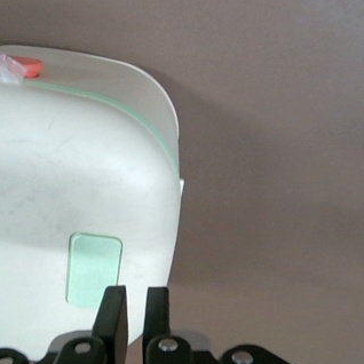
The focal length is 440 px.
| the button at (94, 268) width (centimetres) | 2.5 |
